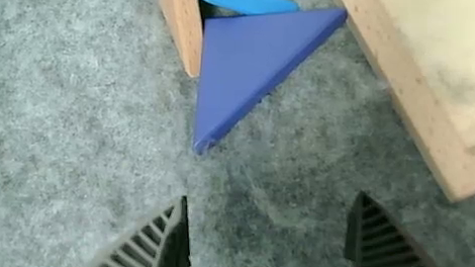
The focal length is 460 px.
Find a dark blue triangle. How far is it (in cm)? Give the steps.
Position in the image: (252, 51)
Edges: (212, 18), (275, 86)
Apparent size = sqrt((275 - 212)^2 + (86 - 18)^2) = 93 px
Physical size ≈ 3.0 cm
Distance = focal length * physical size / apparent size = 460 * 3.0 / 93 = 14.8 cm
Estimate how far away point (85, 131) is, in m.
0.153
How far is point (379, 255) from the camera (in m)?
0.097
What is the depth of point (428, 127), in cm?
12.5
